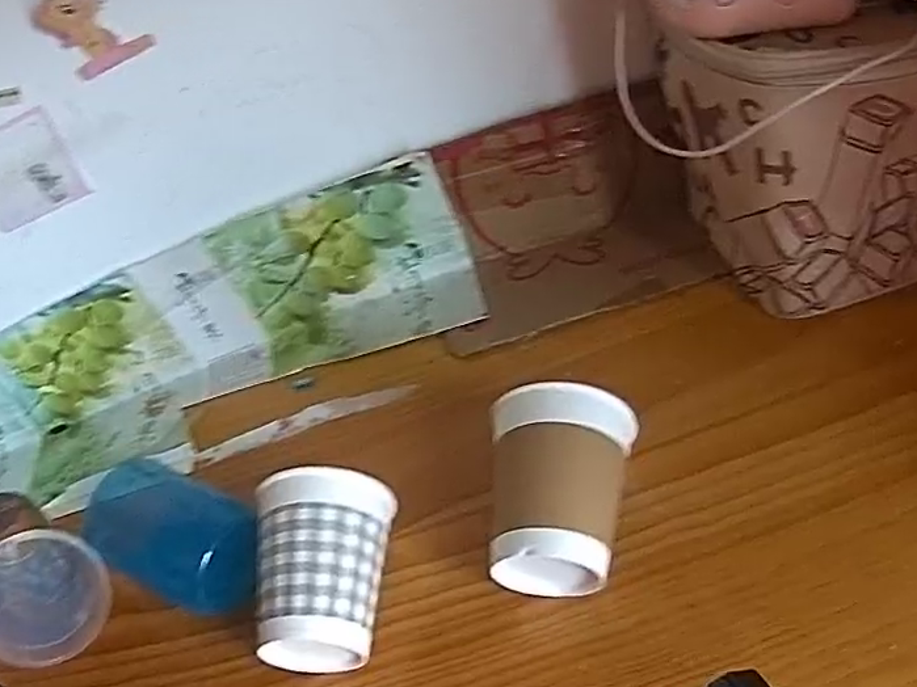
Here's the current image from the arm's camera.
Does nudging the checkered cup at column 323, row 517 toward the left edge of the picture mean closing in on the brown-sleeved cup at column 563, row 439 sideways?
No
Which way in the image should the checkered cup at column 323, row 517 be dragged so it ends up nearer the brown-sleeved cup at column 563, row 439, right or left?
Right
